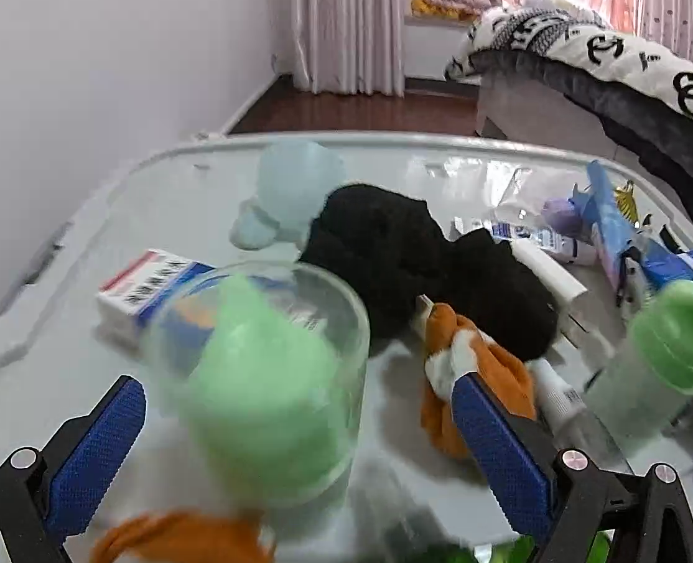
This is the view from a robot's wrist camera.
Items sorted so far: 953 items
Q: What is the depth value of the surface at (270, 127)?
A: 1495 mm
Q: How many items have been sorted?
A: So far, 953 items have been sorted.
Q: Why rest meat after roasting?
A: Resting lets the juices settle so the meat stays moist when cut.
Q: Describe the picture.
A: A two-fingered gripper hovers over a pale table cluttered with a clear cup, soft fabric items, a small box and bottles, with a bed and curtains behind.
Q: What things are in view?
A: A clear cup with something green in it, a black fuzzy item, orange fabric items, a small box, tubes, a green-capped bottle, a bed and curtains.
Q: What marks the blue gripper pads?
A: A fine grid-like texture
